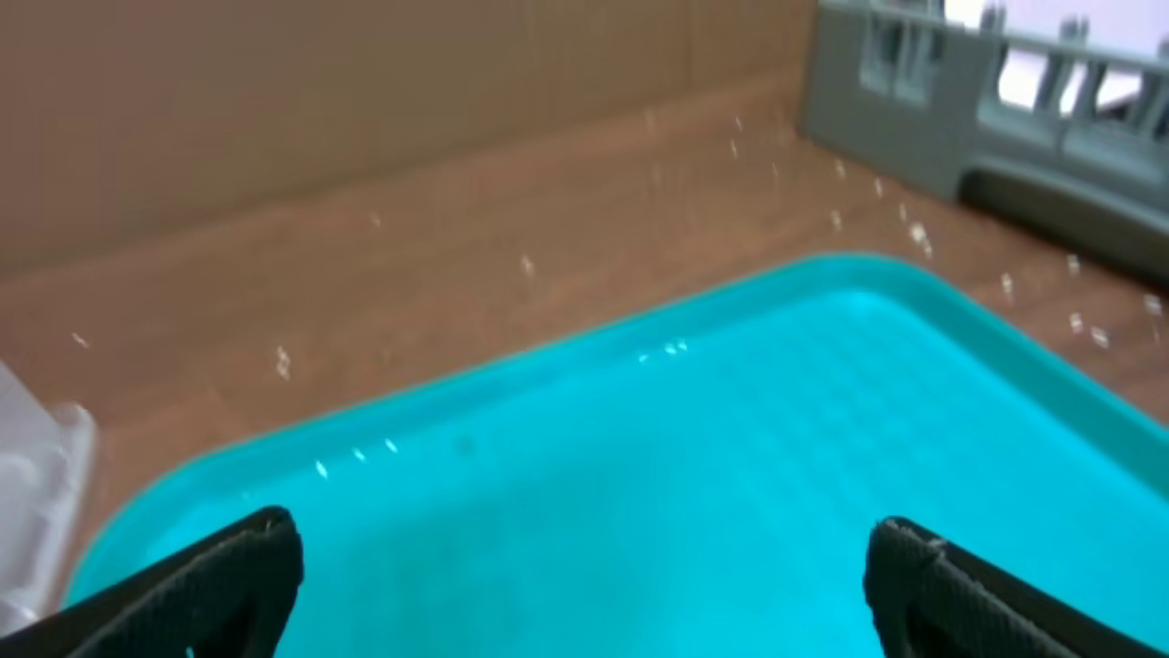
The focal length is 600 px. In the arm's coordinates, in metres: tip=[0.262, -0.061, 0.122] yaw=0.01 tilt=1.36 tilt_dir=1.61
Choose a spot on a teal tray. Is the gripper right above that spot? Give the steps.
Teal tray: pixel (610, 499)
Where the gripper would land: below the image
Error right in the image ≈ -0.006 m
Error up in the image ≈ 0.096 m
Image right, in the arm's axes = (cos(yaw), sin(yaw)) = (cos(0.01), sin(0.01)) = (1.000, 0.010)
Image up, in the arm's axes = (-sin(yaw), cos(yaw)) = (-0.010, 1.000)
Move = error right × image right + error up × image up = -0.006 × (1.000, 0.010) + 0.096 × (-0.010, 1.000) = (-0.007, 0.096) m
Target = tip + move = (0.262, -0.061) + (-0.007, 0.096) = (0.255, 0.035) m
Distance to move = √((-0.007)² + 0.096²) = 0.096 m
Lined up (within 0.02 m)? 0.096 ≥ 0.02, so no
